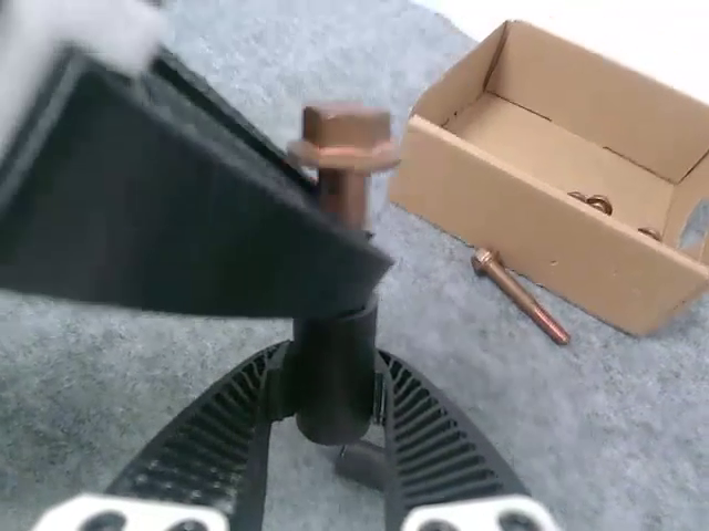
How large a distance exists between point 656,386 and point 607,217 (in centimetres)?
10.8

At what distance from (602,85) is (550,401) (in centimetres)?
26.5

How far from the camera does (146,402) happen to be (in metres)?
0.237

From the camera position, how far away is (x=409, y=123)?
297mm

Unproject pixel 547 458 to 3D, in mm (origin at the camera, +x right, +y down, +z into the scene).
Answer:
(94, 99, 257)

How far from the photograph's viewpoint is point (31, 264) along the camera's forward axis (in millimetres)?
46

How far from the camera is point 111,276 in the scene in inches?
1.97

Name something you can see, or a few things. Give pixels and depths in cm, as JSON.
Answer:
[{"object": "box wall", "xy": [532, 221], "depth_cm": 29.6}, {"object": "black sleeve", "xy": [332, 371], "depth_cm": 11.5}, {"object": "bolt", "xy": [520, 297], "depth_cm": 30.7}]

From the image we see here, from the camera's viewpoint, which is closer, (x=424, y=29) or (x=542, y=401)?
(x=542, y=401)

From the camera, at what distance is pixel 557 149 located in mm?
415

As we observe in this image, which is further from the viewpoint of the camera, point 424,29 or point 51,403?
point 424,29

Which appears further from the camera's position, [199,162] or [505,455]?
[505,455]

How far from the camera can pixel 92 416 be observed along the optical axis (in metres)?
0.229

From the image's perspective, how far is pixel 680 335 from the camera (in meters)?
0.323

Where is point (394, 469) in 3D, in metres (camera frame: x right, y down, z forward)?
(0.005, 0.036, 0.088)

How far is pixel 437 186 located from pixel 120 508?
0.894 feet

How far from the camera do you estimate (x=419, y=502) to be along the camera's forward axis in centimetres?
8.1

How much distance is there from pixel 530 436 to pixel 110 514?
23.4 centimetres
